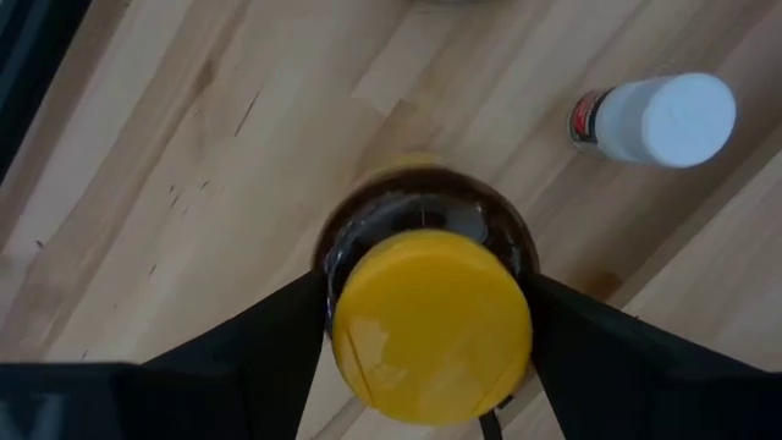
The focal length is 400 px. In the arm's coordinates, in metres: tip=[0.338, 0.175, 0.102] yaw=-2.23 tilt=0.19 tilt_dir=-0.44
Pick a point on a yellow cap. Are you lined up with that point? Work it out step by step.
Yellow cap: at (433, 325)
Where the gripper would land: (430, 293)
Error right in the image: about -0.001 m
Error up in the image: about 0.003 m
Image right, in the arm's axes = (cos(yaw), sin(yaw)) = (cos(-2.23), sin(-2.23)) = (-0.612, -0.790)
Image up, in the arm's axes = (-sin(yaw), cos(yaw)) = (0.790, -0.612)
Move = error right * image right + error up * image up = -0.001 * (-0.612, -0.790) + 0.003 * (0.790, -0.612) = (0.003, -0.001) m
Goal = tip + move = (0.338, 0.175) + (0.003, -0.001) = (0.341, 0.174) m
Length of the move = sqrt(0.003^2 + (-0.001)^2) = 0.003 m
Lined up (within 0.02 m)? 0.003 < 0.02, so yes
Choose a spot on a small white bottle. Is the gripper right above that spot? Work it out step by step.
Small white bottle: at (657, 121)
Where the gripper would land: (430, 293)
Error right in the image: about 0.083 m
Error up in the image: about 0.050 m
Image right, in the arm's axes = (cos(yaw), sin(yaw)) = (cos(-2.23), sin(-2.23)) = (-0.612, -0.790)
Image up, in the arm's axes = (-sin(yaw), cos(yaw)) = (0.790, -0.612)
Move = error right * image right + error up * image up = 0.083 * (-0.612, -0.790) + 0.050 * (0.790, -0.612) = (-0.011, -0.096) m
Goal = tip + move = (0.338, 0.175) + (-0.011, -0.096) = (0.327, 0.079) m
Length of the move = sqrt((-0.011)^2 + (-0.096)^2) = 0.097 m
Lined up (within 0.02 m)? 0.097 >= 0.02, so no
